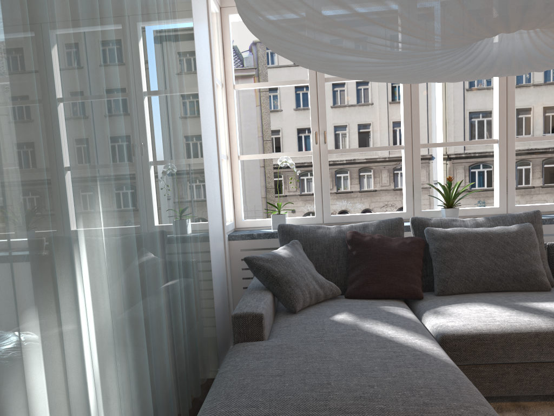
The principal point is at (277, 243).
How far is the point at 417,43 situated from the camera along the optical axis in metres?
1.15

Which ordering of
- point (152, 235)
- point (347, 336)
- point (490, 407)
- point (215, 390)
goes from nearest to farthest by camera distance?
1. point (490, 407)
2. point (215, 390)
3. point (152, 235)
4. point (347, 336)

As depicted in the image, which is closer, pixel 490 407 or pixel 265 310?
pixel 490 407

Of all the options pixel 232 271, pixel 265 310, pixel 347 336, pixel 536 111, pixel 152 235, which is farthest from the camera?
pixel 536 111

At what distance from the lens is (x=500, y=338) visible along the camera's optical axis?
219 cm

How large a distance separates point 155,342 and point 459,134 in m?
53.6

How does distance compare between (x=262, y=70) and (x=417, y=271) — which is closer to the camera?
(x=417, y=271)

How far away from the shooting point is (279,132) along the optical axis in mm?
60291

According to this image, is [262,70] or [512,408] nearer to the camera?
[512,408]

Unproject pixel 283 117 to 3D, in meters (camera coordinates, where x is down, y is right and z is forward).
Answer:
(-15.83, 0.85, 59.84)

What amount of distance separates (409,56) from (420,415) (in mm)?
1017

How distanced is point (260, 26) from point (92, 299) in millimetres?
851

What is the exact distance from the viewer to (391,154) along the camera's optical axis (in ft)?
183

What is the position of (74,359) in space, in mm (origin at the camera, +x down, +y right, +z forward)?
(286, -499, 1182)

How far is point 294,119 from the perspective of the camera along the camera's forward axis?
59.5m

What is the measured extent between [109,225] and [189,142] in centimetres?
113

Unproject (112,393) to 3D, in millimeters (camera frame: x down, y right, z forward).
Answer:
(434, -477, 1390)

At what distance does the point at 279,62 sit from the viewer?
58774mm

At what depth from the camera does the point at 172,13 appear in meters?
2.24

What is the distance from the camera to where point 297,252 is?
2917 millimetres

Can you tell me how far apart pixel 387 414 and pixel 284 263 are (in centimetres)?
139

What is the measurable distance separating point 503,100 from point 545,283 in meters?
1.48

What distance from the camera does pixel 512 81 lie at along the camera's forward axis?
3.48 m
